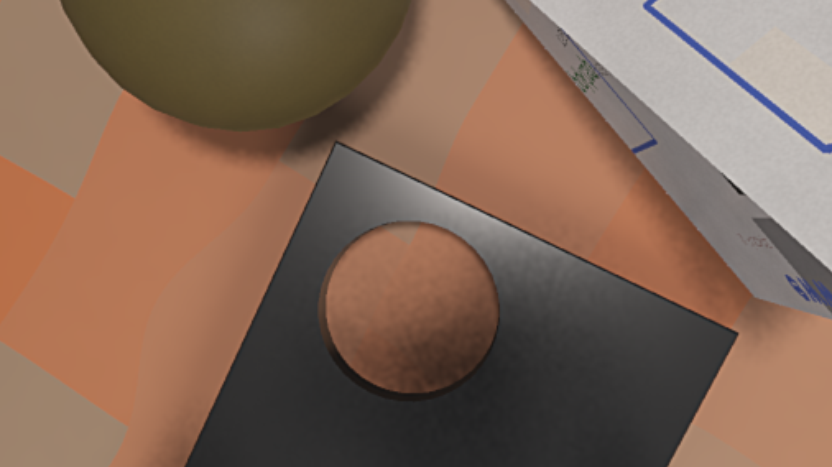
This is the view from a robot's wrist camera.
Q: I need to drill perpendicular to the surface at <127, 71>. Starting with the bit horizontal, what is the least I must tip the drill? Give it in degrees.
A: 27°
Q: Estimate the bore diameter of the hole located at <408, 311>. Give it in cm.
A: 4.0 cm
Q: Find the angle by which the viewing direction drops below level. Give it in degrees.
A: 86°
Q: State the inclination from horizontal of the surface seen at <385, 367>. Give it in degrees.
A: 0°
